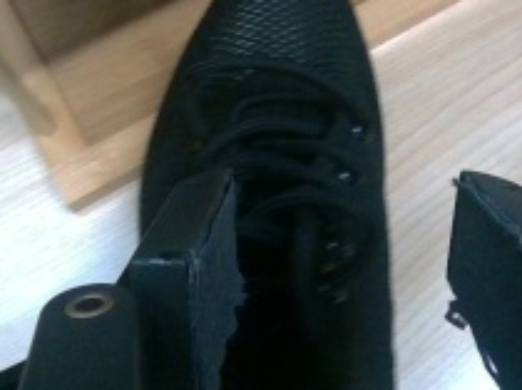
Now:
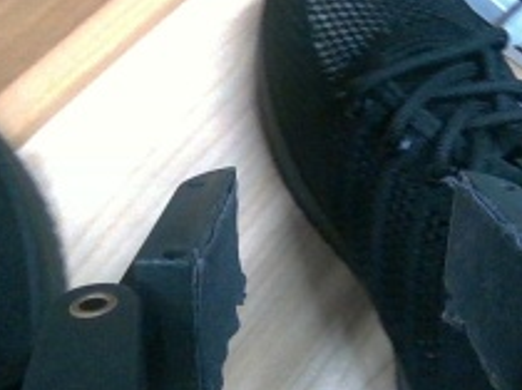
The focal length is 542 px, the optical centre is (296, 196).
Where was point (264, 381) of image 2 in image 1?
out of view
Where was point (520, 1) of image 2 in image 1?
out of view
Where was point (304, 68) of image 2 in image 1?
out of view
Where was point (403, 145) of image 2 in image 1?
out of view
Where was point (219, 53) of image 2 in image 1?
out of view
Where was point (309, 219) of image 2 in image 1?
out of view
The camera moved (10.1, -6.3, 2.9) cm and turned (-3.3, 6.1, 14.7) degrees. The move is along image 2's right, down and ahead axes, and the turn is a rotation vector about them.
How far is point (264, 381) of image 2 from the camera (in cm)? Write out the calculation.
In image 1: out of view, so can't triangulate
Estimated depth ≈ 21.2 cm
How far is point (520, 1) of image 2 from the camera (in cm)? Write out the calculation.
In image 1: out of view, so can't triangulate
Estimated depth ≈ 23.1 cm
